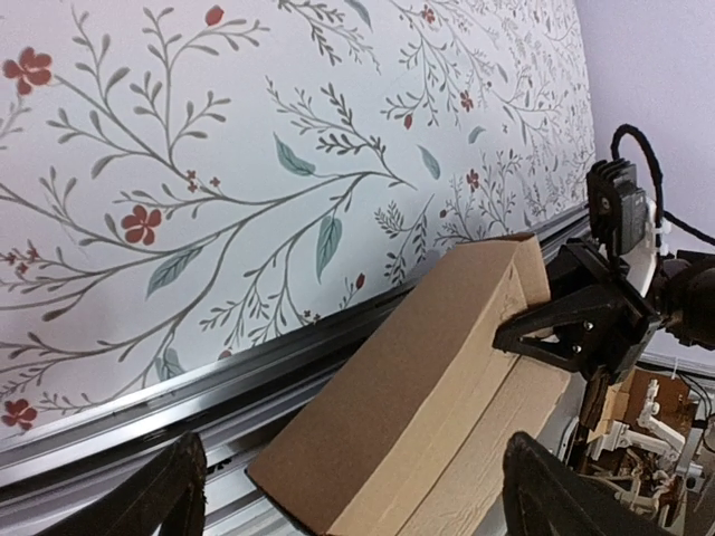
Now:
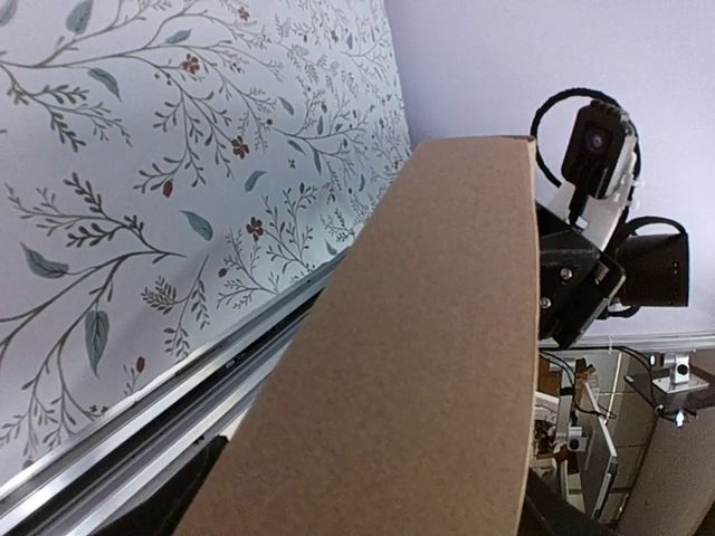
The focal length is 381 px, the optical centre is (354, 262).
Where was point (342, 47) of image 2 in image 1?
[543, 28]
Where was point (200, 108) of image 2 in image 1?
[436, 56]
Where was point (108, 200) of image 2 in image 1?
[358, 117]
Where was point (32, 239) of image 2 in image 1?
[286, 133]
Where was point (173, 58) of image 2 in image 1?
[414, 5]
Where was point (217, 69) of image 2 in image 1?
[448, 25]
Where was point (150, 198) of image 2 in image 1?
[393, 125]
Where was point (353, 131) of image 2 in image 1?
[552, 111]
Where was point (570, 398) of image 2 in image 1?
[700, 432]
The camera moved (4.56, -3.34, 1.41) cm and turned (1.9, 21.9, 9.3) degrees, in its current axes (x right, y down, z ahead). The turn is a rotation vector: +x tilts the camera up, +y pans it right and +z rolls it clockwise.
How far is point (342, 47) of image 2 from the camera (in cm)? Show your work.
Same point in image 1: (543, 28)
Lens distortion: too large to triangulate
Depth ≈ 43.3 cm
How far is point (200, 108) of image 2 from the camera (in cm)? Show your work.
Same point in image 1: (436, 56)
Lens distortion: too large to triangulate
Depth ≈ 23.1 cm
